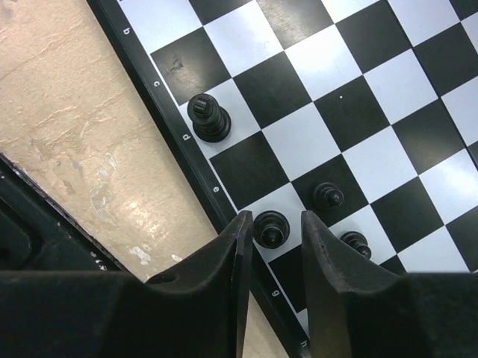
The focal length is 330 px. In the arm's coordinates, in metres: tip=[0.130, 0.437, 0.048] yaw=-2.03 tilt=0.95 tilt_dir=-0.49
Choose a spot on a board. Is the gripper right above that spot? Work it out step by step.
Board: pixel (405, 100)
Going straight down, the gripper lands at: (275, 215)
Error right in the image ≈ 0.071 m
Error up in the image ≈ 0.062 m
Image right, in the arm's axes = (cos(yaw), sin(yaw)) = (cos(-2.03), sin(-2.03)) = (-0.443, -0.896)
Image up, in the arm's axes = (-sin(yaw), cos(yaw)) = (0.896, -0.443)
Move = error right * image right + error up * image up = 0.071 * (-0.443, -0.896) + 0.062 * (0.896, -0.443) = (0.024, -0.091) m
Target = tip + move = (0.130, 0.437) + (0.024, -0.091) = (0.154, 0.346) m
Distance to move = sqrt(0.024^2 + (-0.091)^2) = 0.094 m
Lined up (within 0.02 m)? 0.094 >= 0.02, so no
